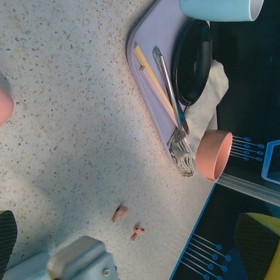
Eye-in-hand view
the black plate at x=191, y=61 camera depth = 418 millimetres
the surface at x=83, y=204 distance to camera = 300 millimetres
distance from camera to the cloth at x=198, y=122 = 505 millimetres
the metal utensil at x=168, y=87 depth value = 372 millimetres
